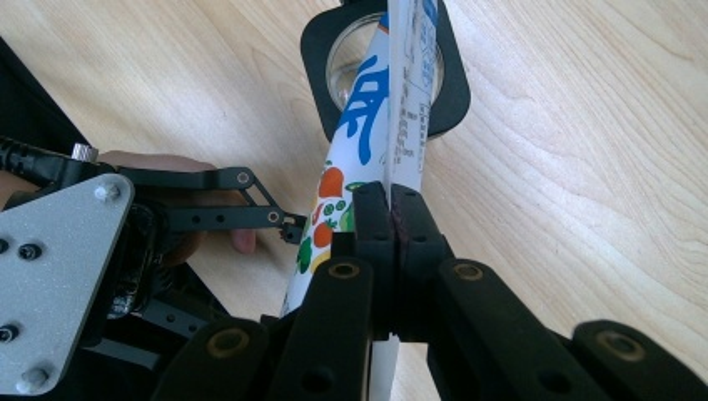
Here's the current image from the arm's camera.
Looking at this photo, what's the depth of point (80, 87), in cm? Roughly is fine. About 27 cm from the camera.
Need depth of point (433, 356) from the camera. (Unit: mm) Estimated at 78 mm.
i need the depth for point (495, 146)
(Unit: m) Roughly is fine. Somewhere near 0.25 m.
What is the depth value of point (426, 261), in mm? Its depth is about 79 mm.
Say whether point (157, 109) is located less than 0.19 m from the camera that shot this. No
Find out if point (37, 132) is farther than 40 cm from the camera No
